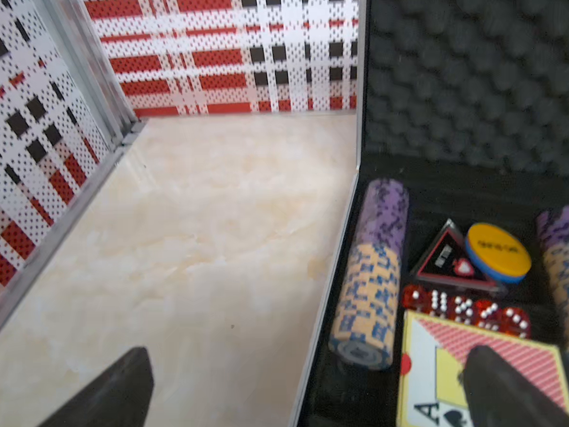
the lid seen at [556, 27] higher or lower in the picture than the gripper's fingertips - higher
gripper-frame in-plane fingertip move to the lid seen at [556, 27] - right: 6.1 inches, up: 3.1 inches
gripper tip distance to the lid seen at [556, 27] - 9.2 inches
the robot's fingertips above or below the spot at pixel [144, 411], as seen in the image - above
